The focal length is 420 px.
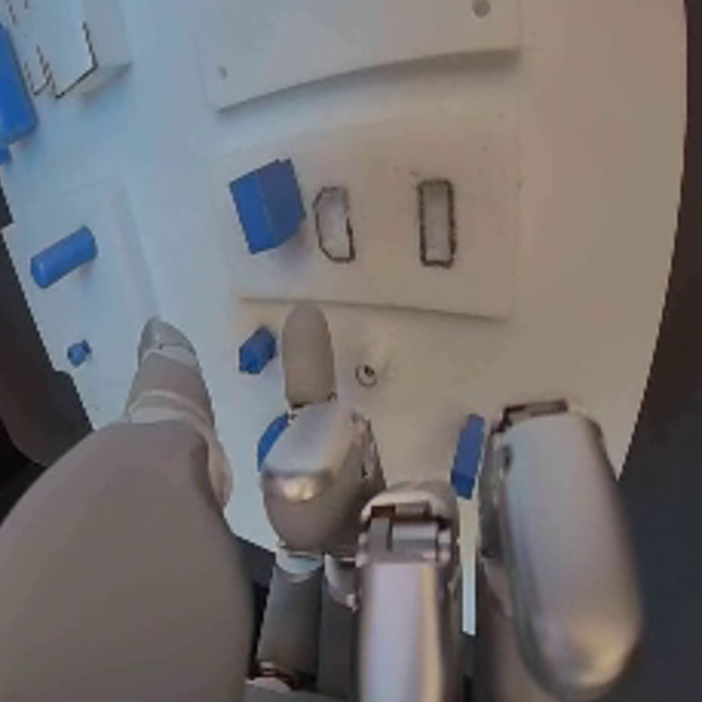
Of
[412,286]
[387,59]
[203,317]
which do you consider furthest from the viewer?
[203,317]

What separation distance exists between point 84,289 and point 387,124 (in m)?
0.183

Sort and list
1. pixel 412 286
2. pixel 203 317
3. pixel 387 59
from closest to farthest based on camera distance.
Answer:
pixel 387 59
pixel 412 286
pixel 203 317

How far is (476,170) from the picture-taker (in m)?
0.128

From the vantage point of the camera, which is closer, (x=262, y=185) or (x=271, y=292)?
(x=262, y=185)

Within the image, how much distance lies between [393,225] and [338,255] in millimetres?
24

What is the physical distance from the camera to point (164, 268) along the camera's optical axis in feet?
0.642

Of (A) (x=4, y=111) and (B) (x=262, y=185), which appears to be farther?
(A) (x=4, y=111)

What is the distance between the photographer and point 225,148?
0.159 metres

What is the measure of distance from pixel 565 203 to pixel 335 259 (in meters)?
0.081

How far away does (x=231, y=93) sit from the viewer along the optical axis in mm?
142

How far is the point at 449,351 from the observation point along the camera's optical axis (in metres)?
0.163

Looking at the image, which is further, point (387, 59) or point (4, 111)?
point (4, 111)

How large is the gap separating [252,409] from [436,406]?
0.098 metres

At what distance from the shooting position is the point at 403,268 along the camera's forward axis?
149mm

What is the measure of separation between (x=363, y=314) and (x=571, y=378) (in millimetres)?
82

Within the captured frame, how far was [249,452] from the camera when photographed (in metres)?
0.236

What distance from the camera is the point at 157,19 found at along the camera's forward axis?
0.474 ft

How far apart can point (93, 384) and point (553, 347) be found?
266 millimetres

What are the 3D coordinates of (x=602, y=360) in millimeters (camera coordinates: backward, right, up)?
(-140, 90, 1)

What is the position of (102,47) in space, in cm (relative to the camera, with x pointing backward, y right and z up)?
(-14.2, -9.5, 10.8)

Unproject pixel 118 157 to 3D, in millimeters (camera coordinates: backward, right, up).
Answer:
(-178, -107, 80)

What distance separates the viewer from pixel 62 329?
0.235 metres
